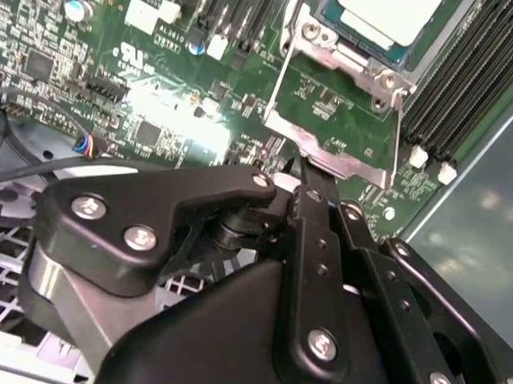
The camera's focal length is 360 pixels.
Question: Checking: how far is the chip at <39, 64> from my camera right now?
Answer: 17cm

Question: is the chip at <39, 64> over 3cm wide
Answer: no

